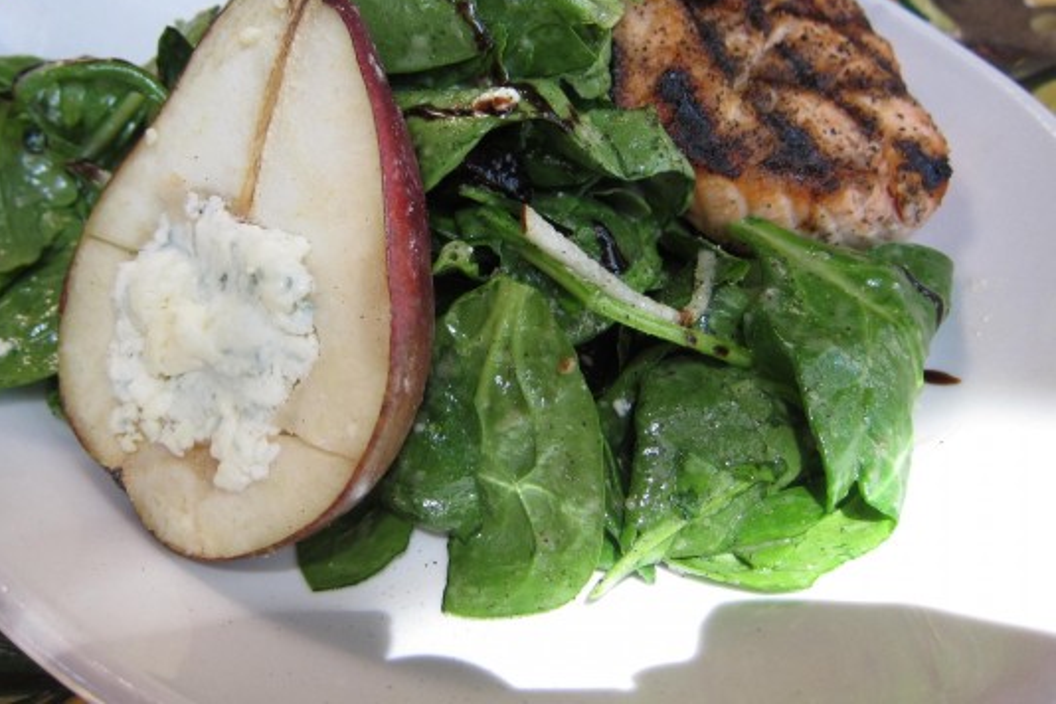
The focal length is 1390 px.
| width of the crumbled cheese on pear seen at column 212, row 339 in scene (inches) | 1.2 |
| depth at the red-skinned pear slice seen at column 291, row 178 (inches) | 8.5 |
